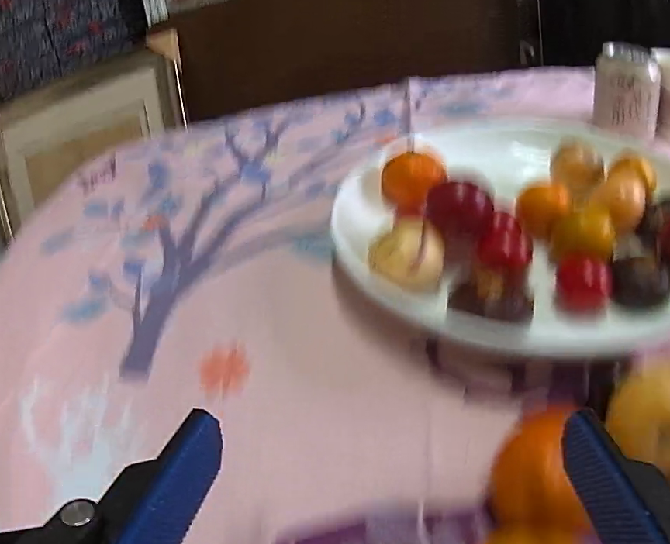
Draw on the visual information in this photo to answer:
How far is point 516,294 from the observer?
0.215 m

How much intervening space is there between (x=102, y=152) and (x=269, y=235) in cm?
98.6

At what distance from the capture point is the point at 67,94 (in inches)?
41.36

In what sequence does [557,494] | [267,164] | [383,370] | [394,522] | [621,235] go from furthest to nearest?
[267,164], [621,235], [383,370], [394,522], [557,494]

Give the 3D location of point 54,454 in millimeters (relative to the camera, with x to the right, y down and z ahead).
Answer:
(-156, 96, 215)

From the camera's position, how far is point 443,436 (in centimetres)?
19.5

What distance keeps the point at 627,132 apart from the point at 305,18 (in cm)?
87.0

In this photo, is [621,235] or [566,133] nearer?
[621,235]

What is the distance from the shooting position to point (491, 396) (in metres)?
0.206

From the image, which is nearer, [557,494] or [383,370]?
[557,494]

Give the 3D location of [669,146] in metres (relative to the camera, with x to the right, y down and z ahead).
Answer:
(0.323, -0.128, 0.371)

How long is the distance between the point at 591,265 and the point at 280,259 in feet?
0.639

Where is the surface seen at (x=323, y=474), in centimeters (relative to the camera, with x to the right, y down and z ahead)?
(-0.6, 8.7, 19.2)

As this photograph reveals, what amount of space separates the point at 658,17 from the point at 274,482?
4.182ft

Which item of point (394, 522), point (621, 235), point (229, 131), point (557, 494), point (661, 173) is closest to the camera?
point (557, 494)

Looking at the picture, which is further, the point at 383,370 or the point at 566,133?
the point at 566,133

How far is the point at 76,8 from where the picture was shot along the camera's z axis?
1.041m

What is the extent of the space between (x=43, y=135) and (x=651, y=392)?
137.8 centimetres

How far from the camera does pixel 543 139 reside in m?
0.358

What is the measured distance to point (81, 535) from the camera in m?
0.065

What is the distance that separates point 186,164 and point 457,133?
28.3 cm

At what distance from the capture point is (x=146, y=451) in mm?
215

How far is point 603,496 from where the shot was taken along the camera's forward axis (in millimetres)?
80
